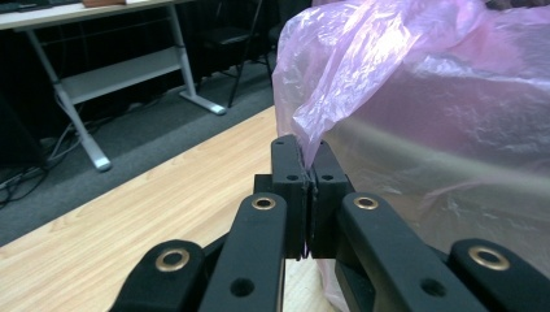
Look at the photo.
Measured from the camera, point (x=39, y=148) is 1.31 m away.
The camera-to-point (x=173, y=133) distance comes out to 1.77 m.
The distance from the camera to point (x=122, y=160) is 1.55 m.
